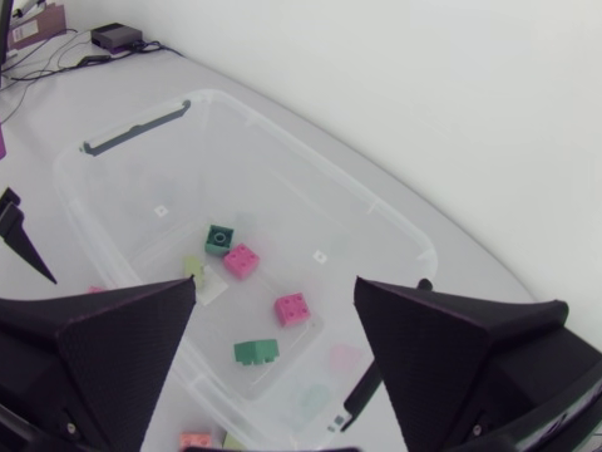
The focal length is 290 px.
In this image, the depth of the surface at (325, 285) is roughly 369 mm.
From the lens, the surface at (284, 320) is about 309 mm away.
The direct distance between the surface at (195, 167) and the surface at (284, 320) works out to 207 mm.
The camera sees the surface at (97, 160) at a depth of 209 mm.
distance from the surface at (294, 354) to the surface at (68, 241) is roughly 333 mm
